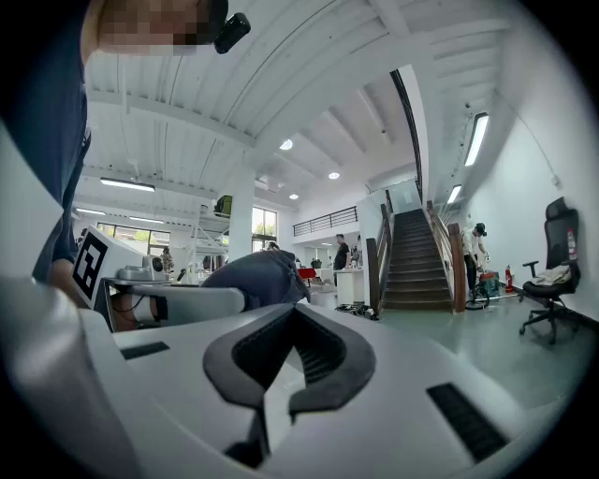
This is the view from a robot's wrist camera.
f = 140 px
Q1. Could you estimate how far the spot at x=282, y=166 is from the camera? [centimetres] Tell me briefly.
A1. The distance between the lens and the spot at x=282, y=166 is 657.5 cm.

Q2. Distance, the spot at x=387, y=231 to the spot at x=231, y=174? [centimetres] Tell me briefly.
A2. The Euclidean distance from the spot at x=387, y=231 to the spot at x=231, y=174 measures 421.3 cm.

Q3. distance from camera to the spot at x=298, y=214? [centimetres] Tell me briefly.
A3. From the viewpoint of this photo, the spot at x=298, y=214 is 963.7 cm away.

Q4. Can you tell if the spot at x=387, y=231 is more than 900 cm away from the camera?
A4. No

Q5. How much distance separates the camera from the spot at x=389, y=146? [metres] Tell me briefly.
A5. The camera sees the spot at x=389, y=146 at a depth of 5.359 m.

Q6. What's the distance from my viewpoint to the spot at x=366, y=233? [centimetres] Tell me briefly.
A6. The range from the camera to the spot at x=366, y=233 is 253.3 cm.

